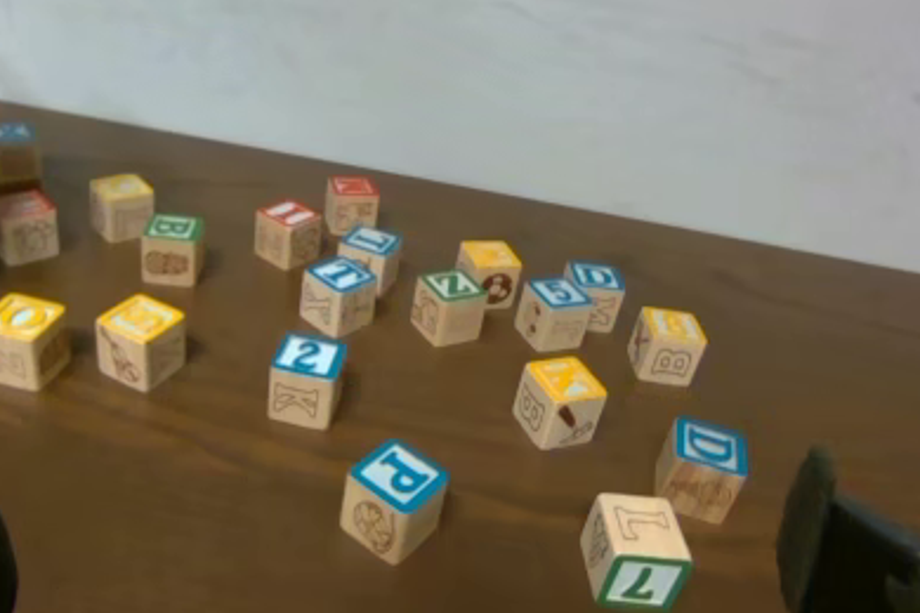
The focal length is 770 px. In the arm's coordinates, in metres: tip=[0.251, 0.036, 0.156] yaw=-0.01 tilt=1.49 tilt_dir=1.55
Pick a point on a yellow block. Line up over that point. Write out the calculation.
Yellow block: pixel (140, 319)
Spot straight below the gripper: below the image
Gap right in the image: about -0.107 m
Gap up in the image: about 0.241 m
Image right, in the arm's axes = (cos(yaw), sin(yaw)) = (cos(-0.01), sin(-0.01)) = (1.000, -0.010)
Image up, in the arm's axes = (-sin(yaw), cos(yaw)) = (0.010, 1.000)
Move = gap right * image right + gap up * image up = -0.107 * (1.000, -0.010) + 0.241 * (0.010, 1.000) = (-0.105, 0.242) m
Target = tip + move = (0.251, 0.036) + (-0.105, 0.242) = (0.146, 0.278) m
Length of the move = sqrt((-0.105)^2 + 0.242^2) = 0.264 m
Lined up before moving (within 0.02 m)? 0.264 >= 0.02, so no
